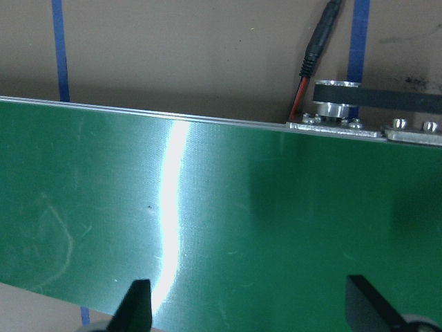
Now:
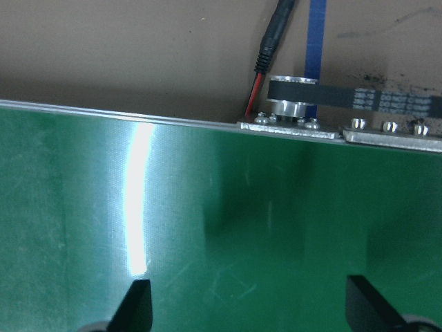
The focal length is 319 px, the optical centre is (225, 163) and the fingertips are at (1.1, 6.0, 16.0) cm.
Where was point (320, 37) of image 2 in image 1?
[363, 43]
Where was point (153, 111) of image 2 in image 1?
[203, 112]
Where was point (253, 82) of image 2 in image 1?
[298, 86]
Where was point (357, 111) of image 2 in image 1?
[398, 112]
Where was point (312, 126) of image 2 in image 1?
[356, 126]
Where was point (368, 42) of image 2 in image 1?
[409, 47]
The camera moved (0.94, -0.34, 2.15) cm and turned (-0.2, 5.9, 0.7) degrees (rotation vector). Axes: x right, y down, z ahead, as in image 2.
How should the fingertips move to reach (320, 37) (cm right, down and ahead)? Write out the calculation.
Same point in image 1: (363, 43)
Lens distortion: small
Without the rotation = (363, 43) rotated by (0.2, -5.9, -0.7) degrees = (324, 45)
Disparity in y = 45 - 37 = 8 px, too small to triangulate
Depth by eye: about 20.2 cm
Right of the camera = (x - centre x) * depth / focal length = (320 - 225) * 20.2 / 319 = 6.0 cm
Down from the camera = (y - centre y) * depth / focal length = (37 - 163) * 20.2 / 319 = -8.0 cm
Offset = (right, down, depth) - fingertips = (6.0, -8.0, 20.2) - (1.1, 6.0, 16.0) = (4.9, -14.0, 4.2) cm
Between the fingers? no
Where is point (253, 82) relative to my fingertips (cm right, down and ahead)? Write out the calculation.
Same point in image 1: (298, 86)
Lens distortion: small
Without the rotation = (298, 86) rotated by (0.2, -5.9, -0.7) degrees = (263, 86)
Disparity in x = 263 - 253 = 10 px
Pixels from centre = 263 - 225 = 38 px
Depth = (focal length * move right - pixels from centre * move ahead) / disparity = (319 * 0.94 - 38 * 2.15) / 10 = (299.86 - 81.7) / 10 = 218.16 / 10 = 21.8 cm
Right of the camera = (x - centre x) * depth / focal length = (253 - 225) * 21.8 / 319 = 1.9 cm
Down from the camera = (y - centre y) * depth / focal length = (82 - 163) * 21.8 / 319 = -5.5 cm
Offset = (right, down, depth) - fingertips = (1.9, -5.5, 21.8) - (1.1, 6.0, 16.0) = (0.8, -11.5, 5.8) cm
Between the fingers? no
